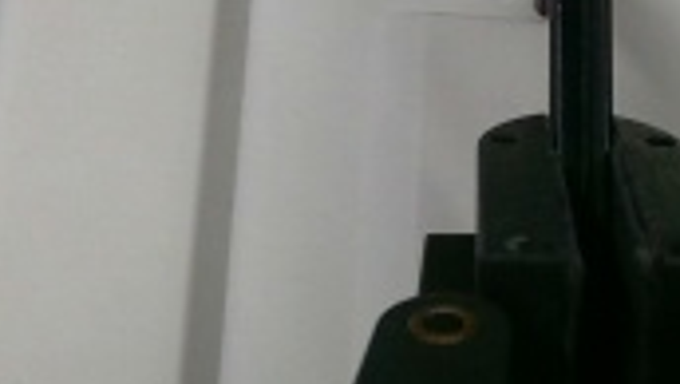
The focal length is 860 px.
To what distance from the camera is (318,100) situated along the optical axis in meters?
0.130

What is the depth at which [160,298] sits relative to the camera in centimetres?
11.7

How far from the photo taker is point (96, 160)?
0.121 m

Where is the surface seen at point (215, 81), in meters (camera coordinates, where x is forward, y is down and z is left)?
(0.127, -0.016, 0.017)

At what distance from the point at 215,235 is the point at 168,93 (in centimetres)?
2.1

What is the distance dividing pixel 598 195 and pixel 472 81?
1.87 inches

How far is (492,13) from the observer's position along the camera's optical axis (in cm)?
13.8

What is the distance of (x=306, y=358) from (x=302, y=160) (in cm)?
2.8

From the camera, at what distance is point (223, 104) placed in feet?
0.414

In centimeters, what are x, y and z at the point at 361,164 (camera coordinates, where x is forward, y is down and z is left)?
(12.8, -0.4, -0.4)

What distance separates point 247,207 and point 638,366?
2.55 inches

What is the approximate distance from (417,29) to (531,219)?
6.3 cm

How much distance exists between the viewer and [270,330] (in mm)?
120

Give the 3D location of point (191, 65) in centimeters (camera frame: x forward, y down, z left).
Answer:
(12.6, -1.8, 2.0)

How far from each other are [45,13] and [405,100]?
0.168 feet

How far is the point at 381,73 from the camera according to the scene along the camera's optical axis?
13.2 cm

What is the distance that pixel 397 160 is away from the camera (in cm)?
12.9

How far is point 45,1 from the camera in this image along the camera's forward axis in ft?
0.408
